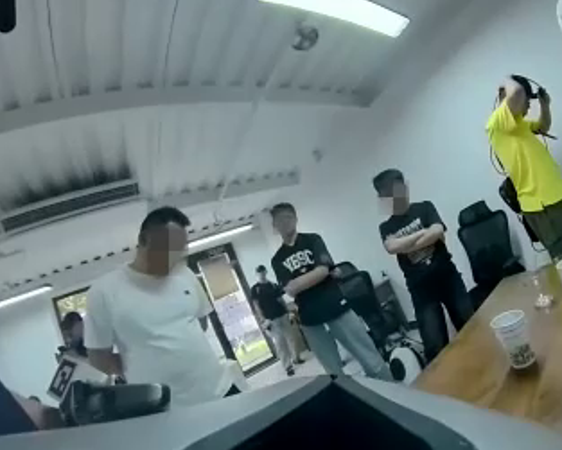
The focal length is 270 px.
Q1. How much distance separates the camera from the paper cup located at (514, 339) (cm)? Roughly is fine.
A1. 38

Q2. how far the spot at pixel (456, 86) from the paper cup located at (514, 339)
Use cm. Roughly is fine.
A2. 239

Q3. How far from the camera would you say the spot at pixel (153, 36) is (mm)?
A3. 1509

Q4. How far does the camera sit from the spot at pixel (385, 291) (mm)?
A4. 3149

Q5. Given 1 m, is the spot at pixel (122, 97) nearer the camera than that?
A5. Nope

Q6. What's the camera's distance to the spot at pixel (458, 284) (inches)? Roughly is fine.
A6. 53

